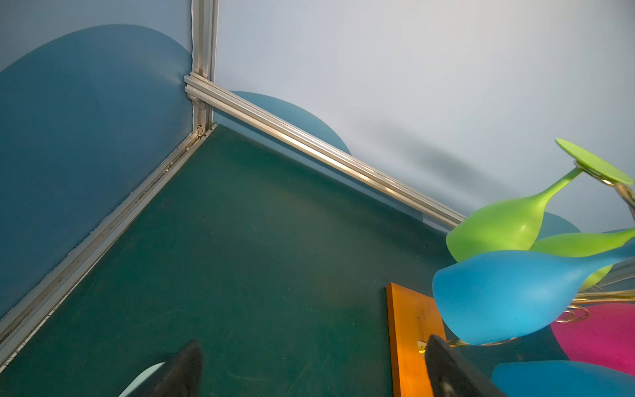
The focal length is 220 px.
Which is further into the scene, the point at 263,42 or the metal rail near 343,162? the metal rail near 343,162
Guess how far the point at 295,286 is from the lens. 38.5 cm
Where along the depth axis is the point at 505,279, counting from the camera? 20.5 cm
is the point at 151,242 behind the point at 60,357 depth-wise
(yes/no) yes
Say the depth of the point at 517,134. 45.0 cm
